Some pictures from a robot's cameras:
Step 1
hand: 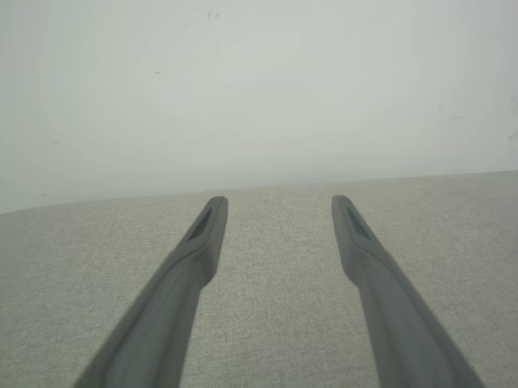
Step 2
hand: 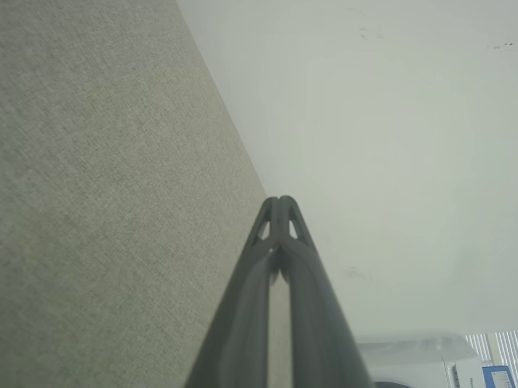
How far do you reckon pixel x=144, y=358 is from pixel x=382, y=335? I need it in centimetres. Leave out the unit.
116.8
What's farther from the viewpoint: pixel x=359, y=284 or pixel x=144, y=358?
pixel x=359, y=284
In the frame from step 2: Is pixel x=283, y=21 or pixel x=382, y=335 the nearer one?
pixel x=283, y=21
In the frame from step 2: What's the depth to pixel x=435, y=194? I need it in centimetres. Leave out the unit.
64.8
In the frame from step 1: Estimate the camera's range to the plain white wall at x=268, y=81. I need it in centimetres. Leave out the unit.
49.7
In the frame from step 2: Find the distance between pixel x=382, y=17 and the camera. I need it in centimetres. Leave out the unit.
45.0
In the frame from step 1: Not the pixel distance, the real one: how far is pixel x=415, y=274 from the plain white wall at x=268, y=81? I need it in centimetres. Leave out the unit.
40.9
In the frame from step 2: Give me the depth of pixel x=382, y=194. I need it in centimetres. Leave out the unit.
67.6
